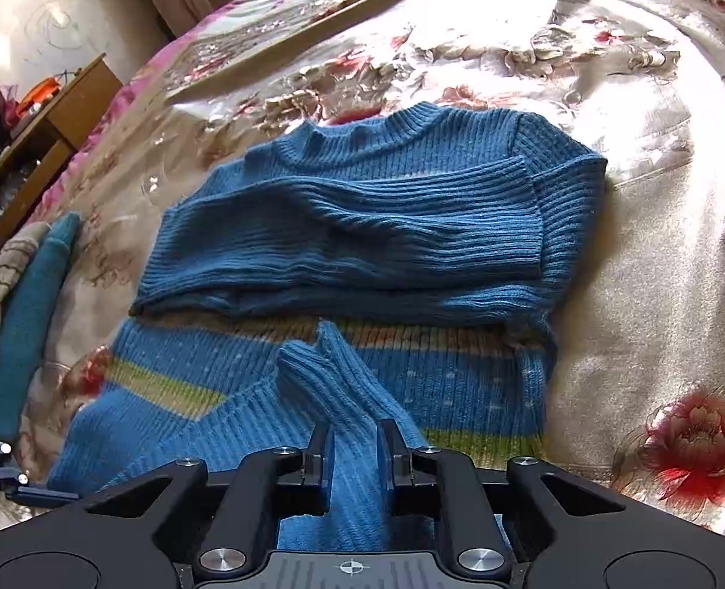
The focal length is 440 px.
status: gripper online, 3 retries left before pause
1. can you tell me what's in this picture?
a partly folded blue ribbed sweater lies on a shiny floral bedspread, with dark gripper jaws in front of it.
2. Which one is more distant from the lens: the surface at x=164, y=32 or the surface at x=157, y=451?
The surface at x=164, y=32, I'd say.
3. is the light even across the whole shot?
no, the right side and top are much brighter, with shiny glare on the fabric.
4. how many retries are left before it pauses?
3 retries
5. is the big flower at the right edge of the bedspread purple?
no, that flower is red.
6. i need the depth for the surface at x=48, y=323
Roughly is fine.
Roughly 427mm.
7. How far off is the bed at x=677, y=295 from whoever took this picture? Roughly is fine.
It's roughly 167mm from the lens.
